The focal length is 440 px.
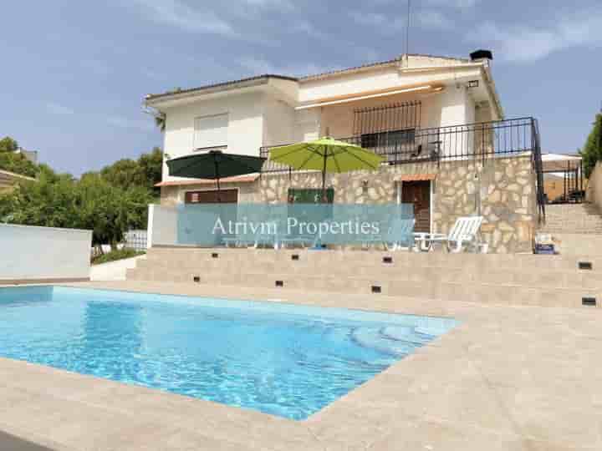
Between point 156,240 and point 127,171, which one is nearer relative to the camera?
point 156,240

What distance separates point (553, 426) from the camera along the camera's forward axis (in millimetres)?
2066

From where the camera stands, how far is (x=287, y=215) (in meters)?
13.1

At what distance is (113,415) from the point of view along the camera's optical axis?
2.09 meters

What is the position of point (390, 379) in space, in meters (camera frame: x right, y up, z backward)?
(0.57, -1.00, -2.82)

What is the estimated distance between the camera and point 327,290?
930 cm

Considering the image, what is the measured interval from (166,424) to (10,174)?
2785cm

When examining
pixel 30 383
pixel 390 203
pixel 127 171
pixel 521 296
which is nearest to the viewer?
pixel 30 383

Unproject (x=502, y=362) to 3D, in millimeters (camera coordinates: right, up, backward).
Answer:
(1522, -1037, -3297)

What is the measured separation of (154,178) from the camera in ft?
97.2

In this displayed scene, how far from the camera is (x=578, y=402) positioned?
95.2 inches

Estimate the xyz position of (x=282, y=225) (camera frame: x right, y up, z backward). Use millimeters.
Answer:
(-521, -12, -12109)

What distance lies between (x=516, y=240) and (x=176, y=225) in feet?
33.0

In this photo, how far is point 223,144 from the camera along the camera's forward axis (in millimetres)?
16953

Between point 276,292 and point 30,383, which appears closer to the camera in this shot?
point 30,383

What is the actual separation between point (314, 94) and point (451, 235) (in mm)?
8876

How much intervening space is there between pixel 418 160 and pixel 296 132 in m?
6.20

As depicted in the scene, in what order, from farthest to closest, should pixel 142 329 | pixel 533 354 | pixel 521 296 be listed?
pixel 521 296
pixel 142 329
pixel 533 354

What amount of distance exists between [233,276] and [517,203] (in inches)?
292

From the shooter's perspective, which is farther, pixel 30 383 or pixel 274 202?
pixel 274 202

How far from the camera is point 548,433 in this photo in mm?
1982

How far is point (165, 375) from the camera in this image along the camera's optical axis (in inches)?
149

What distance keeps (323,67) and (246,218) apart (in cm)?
829
